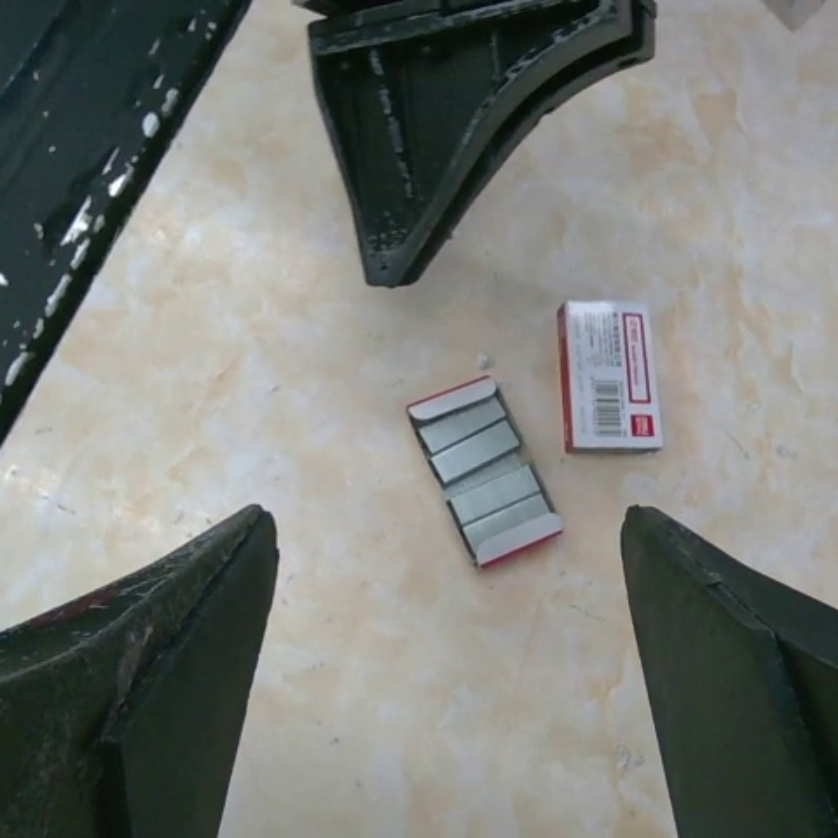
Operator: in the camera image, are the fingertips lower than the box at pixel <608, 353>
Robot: yes
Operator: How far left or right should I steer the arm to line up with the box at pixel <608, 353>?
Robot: right: 64 mm
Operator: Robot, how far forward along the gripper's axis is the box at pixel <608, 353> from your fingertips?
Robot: 157 mm
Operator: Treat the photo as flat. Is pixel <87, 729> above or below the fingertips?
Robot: below
